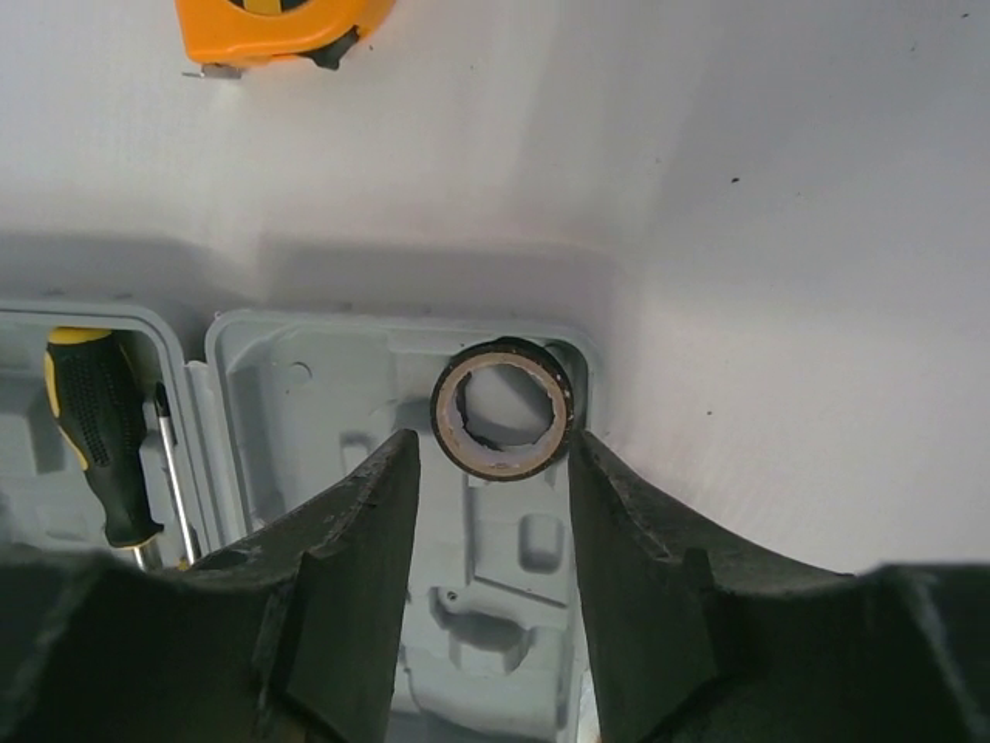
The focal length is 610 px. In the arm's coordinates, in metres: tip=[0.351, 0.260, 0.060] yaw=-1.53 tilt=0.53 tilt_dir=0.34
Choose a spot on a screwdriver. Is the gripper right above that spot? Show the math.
Screwdriver: at (95, 395)
Spot straight below the gripper: (513, 380)
Offset right in the image ≈ -0.135 m
Offset up in the image ≈ -0.009 m
Image right, in the arm's axes = (cos(yaw), sin(yaw)) = (cos(-1.53), sin(-1.53)) = (0.041, -0.999)
Image up, in the arm's axes = (-sin(yaw), cos(yaw)) = (0.999, 0.041)
Move = offset right · image right + offset up · image up = -0.135 · (0.041, -0.999) + (-0.009) · (0.999, 0.041) = (-0.015, 0.134) m
New position = tip + move = (0.351, 0.260) + (-0.015, 0.134) = (0.336, 0.394) m
Length of the move = √((-0.015)² + 0.134²) = 0.135 m
Lined up (within 0.02 m)? 0.135 ≥ 0.02, so no
